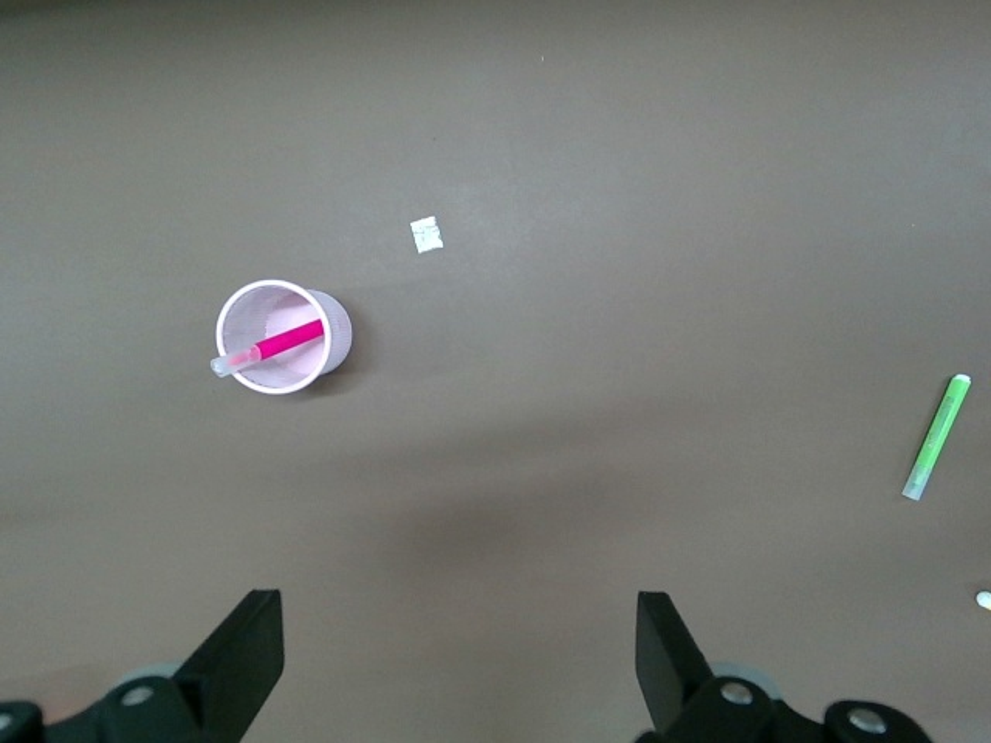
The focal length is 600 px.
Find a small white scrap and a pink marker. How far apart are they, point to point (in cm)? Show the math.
Small white scrap: at (425, 228), depth ≈ 55.5 cm
Pink marker: at (228, 364), depth ≈ 46.6 cm
Difference in the image plane ≈ 19.1 cm
Depth difference = 55.5 − 46.6 = 8.9 cm
Distance = √(difference in the image plane² + depth difference²) = √(19.1² + 8.9²) = 21.1 cm
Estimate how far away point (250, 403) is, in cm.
57.2
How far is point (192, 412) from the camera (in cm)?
57.2
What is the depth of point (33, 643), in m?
0.599
